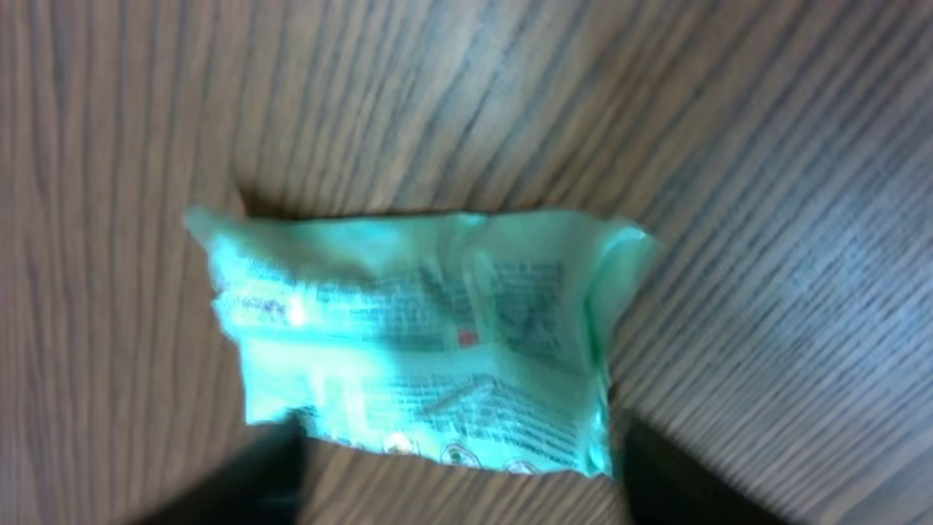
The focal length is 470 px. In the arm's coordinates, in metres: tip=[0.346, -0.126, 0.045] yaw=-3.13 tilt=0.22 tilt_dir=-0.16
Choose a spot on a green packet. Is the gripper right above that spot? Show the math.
Green packet: pixel (416, 325)
Spot straight below the gripper: (496, 323)
Gap right in the image ≈ -0.023 m
Gap up in the image ≈ -0.003 m
Image right, in the arm's axes = (cos(yaw), sin(yaw)) = (cos(-3.13), sin(-3.13)) = (-1.000, -0.012)
Image up, in the arm's axes = (-sin(yaw), cos(yaw)) = (0.012, -1.000)
Move = gap right × image right + gap up × image up = -0.023 × (-1.000, -0.012) + (-0.003) × (0.012, -1.000) = (0.023, 0.003) m
Goal = tip + move = (0.346, -0.126) + (0.023, 0.003) = (0.369, -0.123) m
Distance to move = √(0.023² + 0.003²) = 0.023 m
Lined up (within 0.02 m)? 0.023 ≥ 0.02, so no
